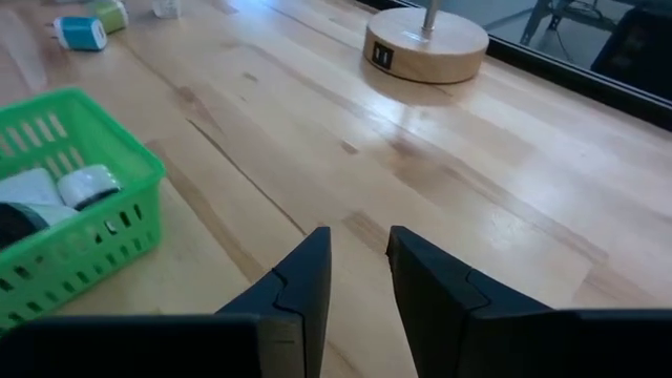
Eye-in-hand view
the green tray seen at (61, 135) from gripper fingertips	22.0 centimetres
